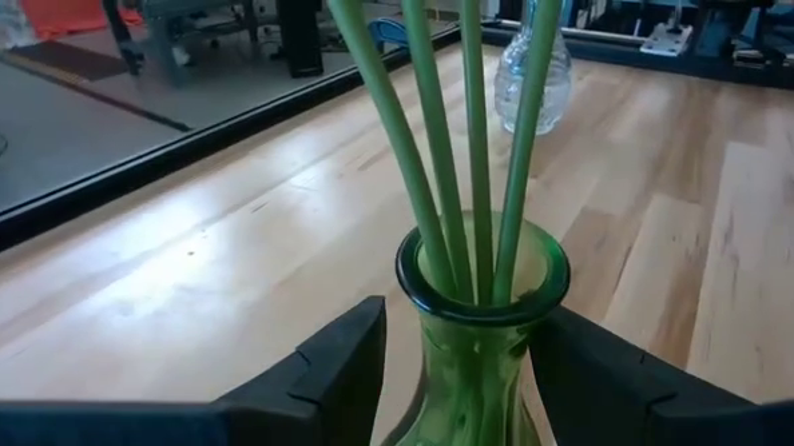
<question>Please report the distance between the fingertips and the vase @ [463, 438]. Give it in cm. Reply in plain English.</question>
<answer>Straight-line range from the fingertips to the vase @ [463, 438]: 3 cm.</answer>
